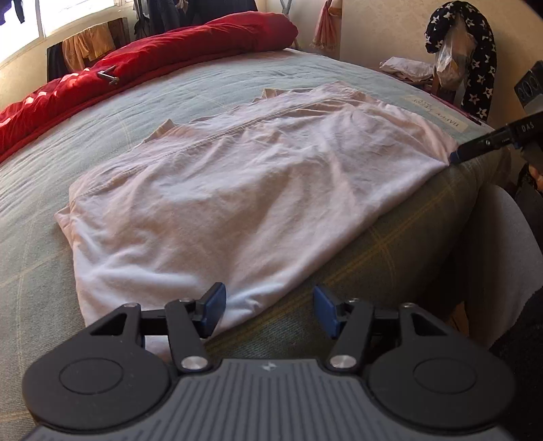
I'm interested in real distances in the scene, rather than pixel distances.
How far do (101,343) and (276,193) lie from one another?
17.4cm

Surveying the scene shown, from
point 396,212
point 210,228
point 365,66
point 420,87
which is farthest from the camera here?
point 365,66

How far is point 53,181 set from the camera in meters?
0.275

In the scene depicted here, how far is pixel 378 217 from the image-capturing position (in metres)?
0.201

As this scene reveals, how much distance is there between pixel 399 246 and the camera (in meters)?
0.194

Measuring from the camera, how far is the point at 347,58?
1617 millimetres

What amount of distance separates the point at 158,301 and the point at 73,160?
13.44 inches

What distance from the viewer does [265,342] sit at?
0.466ft

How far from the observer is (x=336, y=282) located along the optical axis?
169 mm

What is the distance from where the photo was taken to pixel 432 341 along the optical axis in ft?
0.201

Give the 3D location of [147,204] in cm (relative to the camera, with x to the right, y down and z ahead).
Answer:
(-10.4, -2.1, 19.9)

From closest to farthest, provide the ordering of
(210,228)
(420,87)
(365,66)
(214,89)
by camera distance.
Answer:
(210,228)
(214,89)
(420,87)
(365,66)

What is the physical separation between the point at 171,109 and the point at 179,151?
0.666 feet

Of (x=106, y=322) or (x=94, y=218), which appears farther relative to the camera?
(x=94, y=218)

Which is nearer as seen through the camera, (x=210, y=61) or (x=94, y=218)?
(x=94, y=218)

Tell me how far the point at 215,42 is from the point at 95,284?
89.9cm

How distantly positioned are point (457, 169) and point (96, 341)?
15.43 inches

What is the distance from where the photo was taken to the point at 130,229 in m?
0.181

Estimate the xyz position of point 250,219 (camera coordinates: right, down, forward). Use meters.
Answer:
(-0.014, -0.007, 0.195)

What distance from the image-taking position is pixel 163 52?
2.058 feet

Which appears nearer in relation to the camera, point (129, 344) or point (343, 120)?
point (129, 344)

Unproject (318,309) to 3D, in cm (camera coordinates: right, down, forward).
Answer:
(2.7, 4.3, 12.9)

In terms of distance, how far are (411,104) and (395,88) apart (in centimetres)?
11.9
